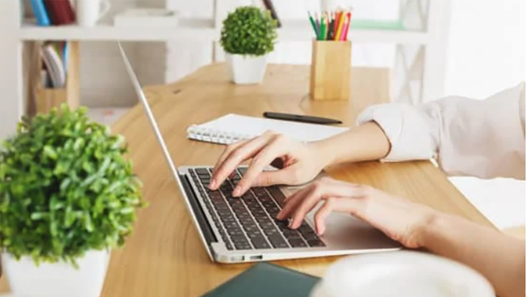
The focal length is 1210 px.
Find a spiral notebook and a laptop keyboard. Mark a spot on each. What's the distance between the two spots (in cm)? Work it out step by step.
Spiral notebook: pixel (256, 128), depth ~ 197.4 cm
Laptop keyboard: pixel (250, 216), depth ~ 154.0 cm
Difference across the image ~ 11.9 cm
Depth difference = 197.4 - 154.0 = 43.4 cm
Straight-line distance = sqrt(difference across the image**2 + depth difference**2) = sqrt(11.9**2 + 43.4**2) = 45.0 cm
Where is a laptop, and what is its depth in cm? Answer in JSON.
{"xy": [257, 216], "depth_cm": 154.1}
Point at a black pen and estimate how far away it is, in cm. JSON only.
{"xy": [300, 118], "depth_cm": 205.9}
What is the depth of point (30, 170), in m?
1.210
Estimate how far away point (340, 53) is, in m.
2.238
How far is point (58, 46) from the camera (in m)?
2.985
